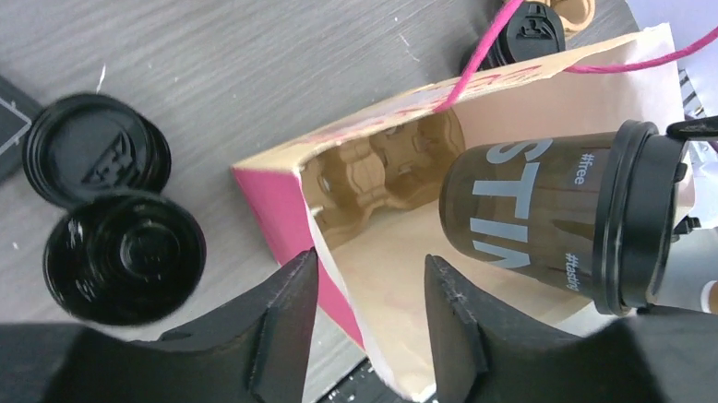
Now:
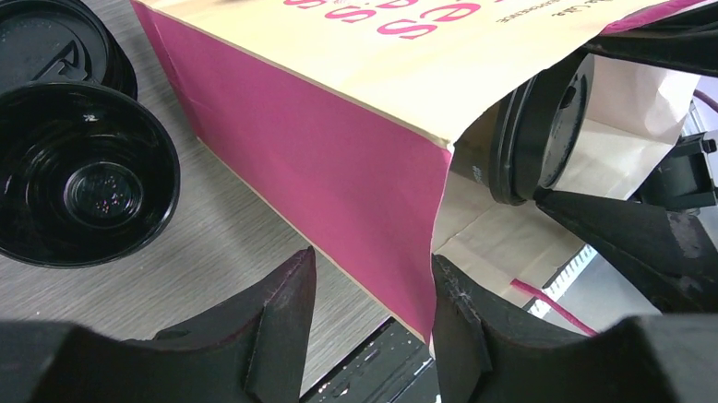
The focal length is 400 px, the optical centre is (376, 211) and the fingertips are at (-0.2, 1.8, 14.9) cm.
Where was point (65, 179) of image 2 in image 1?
[120, 241]
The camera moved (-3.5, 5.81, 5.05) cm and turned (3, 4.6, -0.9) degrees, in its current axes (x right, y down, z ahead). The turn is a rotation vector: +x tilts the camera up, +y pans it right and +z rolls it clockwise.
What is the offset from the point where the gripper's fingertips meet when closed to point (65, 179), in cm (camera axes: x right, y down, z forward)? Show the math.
In image 1: (120, 241)
Lens distortion: small
With the camera's turn undone = (120, 241) rotated by (-3, -4.6, 0.9) degrees = (70, 260)
Disparity in y = 260 - 179 = 81 px
Pixels from centre = 260 - 211 = 49 px
Depth = (focal length * move down - pixels from centre * move ahead) / disparity = (400 * 5.81 - 49 * 5.05) / 81 = (2324 - 247.45) / 81 = 2076.55 / 81 = 25.6 cm
Right of the camera ≈ -20.1 cm
Down from the camera ≈ -2.1 cm
From the fingertips = (right, down, depth) - fingertips = (-20.1, -2.1, 25.6) - (-0.2, 1.8, 14.9) = (-19.9, -3.9, 10.7) cm
If I closed now, would that point be between the fingertips? no
